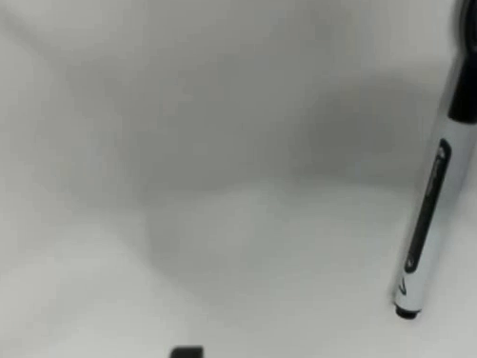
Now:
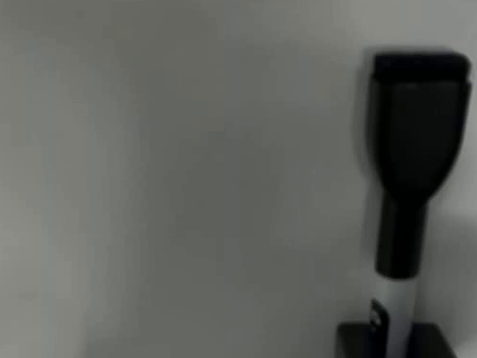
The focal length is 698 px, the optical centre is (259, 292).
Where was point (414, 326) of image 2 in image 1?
[468, 163]
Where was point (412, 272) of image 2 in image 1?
[476, 119]
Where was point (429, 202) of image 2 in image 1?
out of view
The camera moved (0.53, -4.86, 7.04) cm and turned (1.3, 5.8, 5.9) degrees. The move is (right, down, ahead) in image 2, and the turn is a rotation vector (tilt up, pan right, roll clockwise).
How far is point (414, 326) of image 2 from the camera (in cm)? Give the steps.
Match in image 1: (468, 163)
Lens distortion: small
Corrected for the turn = (468, 163) rotated by (-1.3, -5.8, -5.9) degrees = (379, 166)
Disparity in y = 166 - 326 = -160 px
Pixels from centre = 166 - 292 = -126 px
Depth = (focal length × move down - pixels from centre × move ahead) / disparity = (698 × (-4.86) - (-126) × 7.04) / (-160) = (-3392.28 - (-887.04)) / (-160) = -2505.24 / (-160) = 15.7 cm
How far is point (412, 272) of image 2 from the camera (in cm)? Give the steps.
Match in image 1: (476, 119)
Lens distortion: small
Corrected for the turn = (476, 119) rotated by (-1.3, -5.8, -5.9) degrees = (382, 123)
Disparity in y = 123 - 272 = -149 px
Pixels from centre = 123 - 292 = -169 px
Depth = (focal length × move down - pixels from centre × move ahead) / disparity = (698 × (-4.86) - (-169) × 7.04) / (-149) = (-3392.28 - (-1189.76)) / (-149) = -2202.52 / (-149) = 14.8 cm
